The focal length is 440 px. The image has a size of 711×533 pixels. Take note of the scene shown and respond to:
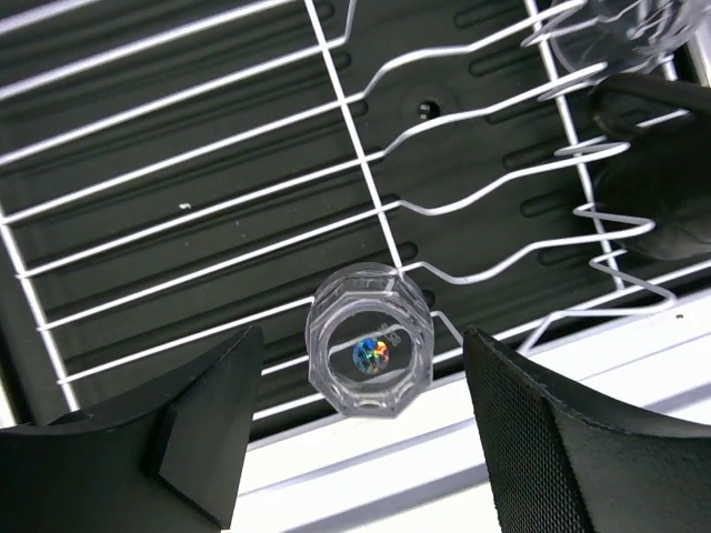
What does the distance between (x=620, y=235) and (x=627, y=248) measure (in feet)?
0.059

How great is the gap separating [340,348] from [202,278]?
0.113 meters

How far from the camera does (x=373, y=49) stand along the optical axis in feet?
0.833

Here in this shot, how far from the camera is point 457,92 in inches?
10.11

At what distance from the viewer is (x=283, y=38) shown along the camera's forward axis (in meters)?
0.231

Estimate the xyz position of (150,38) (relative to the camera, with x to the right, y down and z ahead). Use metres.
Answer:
(-0.113, -0.124, 0.228)

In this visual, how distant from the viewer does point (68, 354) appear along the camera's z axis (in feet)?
0.775

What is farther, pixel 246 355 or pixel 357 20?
pixel 357 20

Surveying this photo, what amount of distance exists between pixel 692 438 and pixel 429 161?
22.2 cm

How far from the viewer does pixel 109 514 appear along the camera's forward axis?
62mm

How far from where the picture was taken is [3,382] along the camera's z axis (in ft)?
0.783

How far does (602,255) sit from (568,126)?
0.071 meters

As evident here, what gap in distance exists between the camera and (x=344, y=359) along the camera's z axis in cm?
16.3

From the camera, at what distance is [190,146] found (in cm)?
23.2

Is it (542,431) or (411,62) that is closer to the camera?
(542,431)

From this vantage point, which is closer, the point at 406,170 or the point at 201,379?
the point at 201,379

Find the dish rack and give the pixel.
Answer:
[167,167]

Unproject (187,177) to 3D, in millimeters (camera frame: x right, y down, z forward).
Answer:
(-95, -52, 234)
